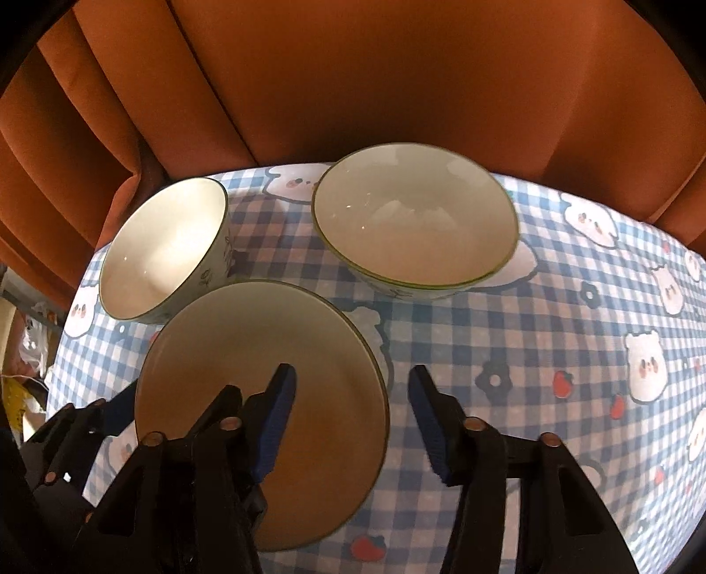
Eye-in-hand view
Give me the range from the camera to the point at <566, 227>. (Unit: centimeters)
Roughly 21.7 cm.
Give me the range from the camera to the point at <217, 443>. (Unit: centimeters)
Roughly 6.3 cm.
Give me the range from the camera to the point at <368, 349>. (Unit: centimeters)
Roughly 10.6 cm.
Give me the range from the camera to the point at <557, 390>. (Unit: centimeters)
Roughly 15.2 cm.
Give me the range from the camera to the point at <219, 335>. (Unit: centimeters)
Roughly 12.9 cm.
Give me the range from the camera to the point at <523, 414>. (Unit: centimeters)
Roughly 14.9 cm.
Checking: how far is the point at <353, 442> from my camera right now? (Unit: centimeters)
The depth is 10.2 cm.
